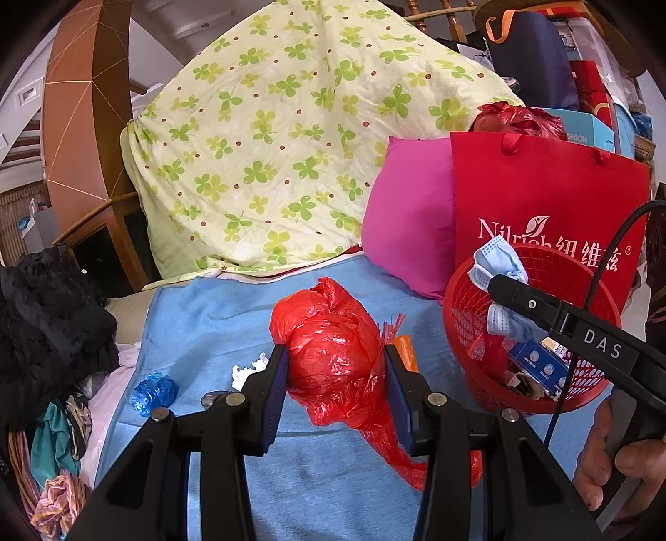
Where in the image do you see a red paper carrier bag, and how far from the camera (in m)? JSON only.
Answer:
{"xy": [541, 200], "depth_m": 0.246}

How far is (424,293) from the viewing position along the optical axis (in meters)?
0.51

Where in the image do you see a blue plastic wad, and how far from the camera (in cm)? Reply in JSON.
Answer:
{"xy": [154, 389], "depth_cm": 34.7}

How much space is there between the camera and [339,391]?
11.0 centimetres

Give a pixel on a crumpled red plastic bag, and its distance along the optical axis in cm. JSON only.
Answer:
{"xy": [329, 350], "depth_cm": 11.3}

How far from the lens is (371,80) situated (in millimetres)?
593

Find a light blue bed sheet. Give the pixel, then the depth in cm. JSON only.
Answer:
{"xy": [217, 316], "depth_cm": 61.0}

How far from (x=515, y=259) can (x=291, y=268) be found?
2.397 ft

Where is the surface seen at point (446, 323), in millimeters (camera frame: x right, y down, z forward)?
(120, 42, 245)

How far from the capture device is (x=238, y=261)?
33.28 inches

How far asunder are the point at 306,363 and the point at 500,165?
0.36m

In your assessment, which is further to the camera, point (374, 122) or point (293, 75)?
point (293, 75)

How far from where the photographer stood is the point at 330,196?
93.8cm

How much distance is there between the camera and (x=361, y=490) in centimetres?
21.7

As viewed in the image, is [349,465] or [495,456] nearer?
[495,456]

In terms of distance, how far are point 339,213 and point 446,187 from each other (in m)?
0.54

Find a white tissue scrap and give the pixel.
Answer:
(240, 376)

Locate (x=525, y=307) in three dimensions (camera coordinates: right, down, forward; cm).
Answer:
(11.3, 1.4, 11.7)

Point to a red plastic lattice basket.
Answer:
[466, 333]

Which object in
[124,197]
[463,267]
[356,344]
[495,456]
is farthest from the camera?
[124,197]

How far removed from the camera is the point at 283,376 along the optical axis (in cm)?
10.2

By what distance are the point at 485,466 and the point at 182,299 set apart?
73.2 centimetres

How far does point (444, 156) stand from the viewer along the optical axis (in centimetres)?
43.7
